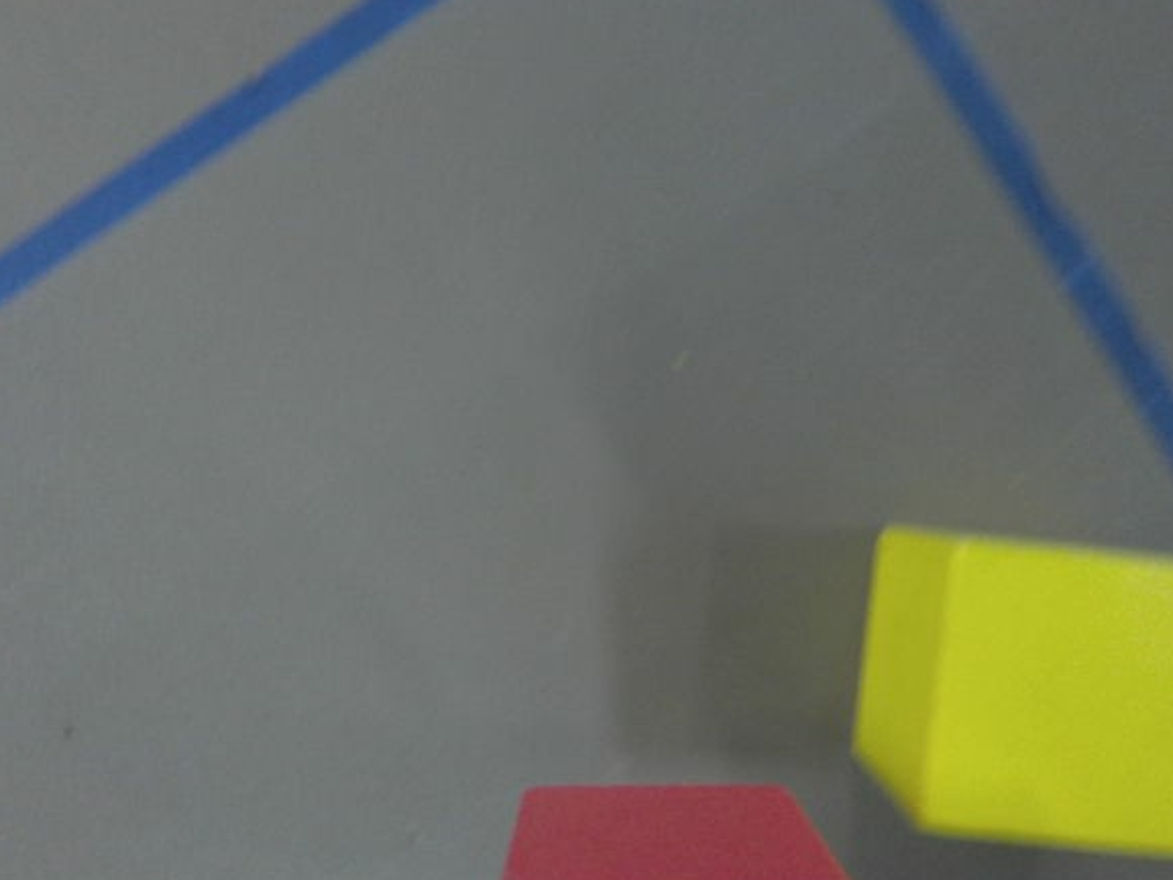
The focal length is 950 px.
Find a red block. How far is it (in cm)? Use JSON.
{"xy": [677, 874], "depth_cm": 14.1}
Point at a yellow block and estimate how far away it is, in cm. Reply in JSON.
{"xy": [1045, 687], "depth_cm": 16.9}
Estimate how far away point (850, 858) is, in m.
0.22
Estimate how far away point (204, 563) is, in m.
0.22
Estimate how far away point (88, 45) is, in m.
0.22
